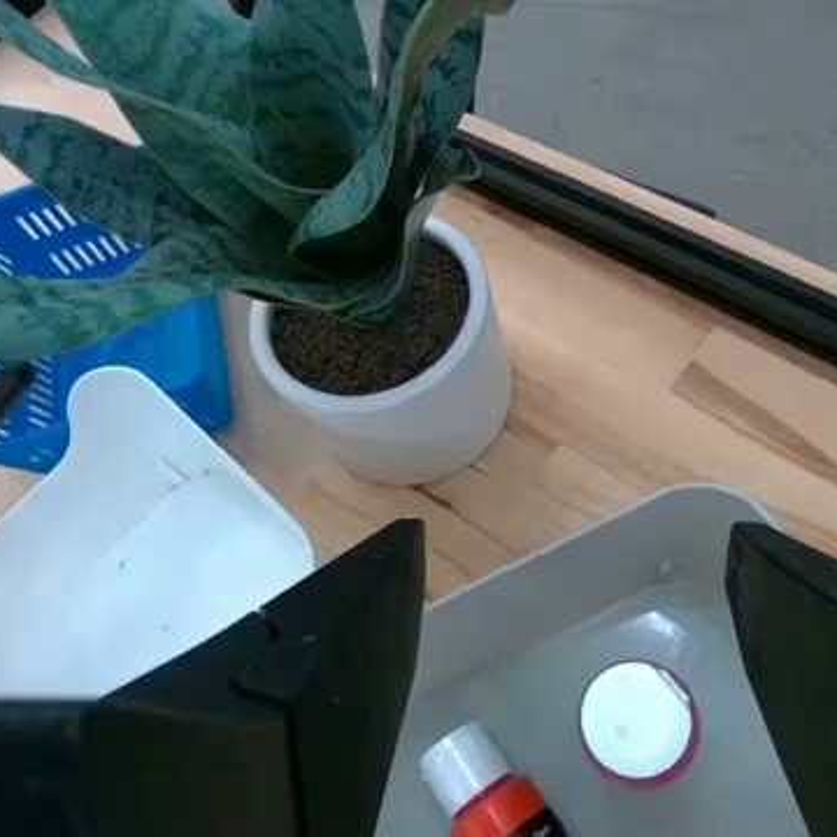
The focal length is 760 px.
Operator: Which of the white cap located at (463, 766) or the potted plant would come nearer the other if slid leftward in the camera's view? Answer in JSON.
Robot: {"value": "the white cap"}
Operator: Which direction, left or right as seen in the image, should the red bottle located at (494, 803) be nudged to get it farther from the potted plant? Answer in JSON.
Robot: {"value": "right"}
Operator: Measuring distance in pixels from the image's bottom edge, which of the potted plant or the white cap located at (463, 766) is farther? Answer in JSON.
Robot: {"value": "the potted plant"}
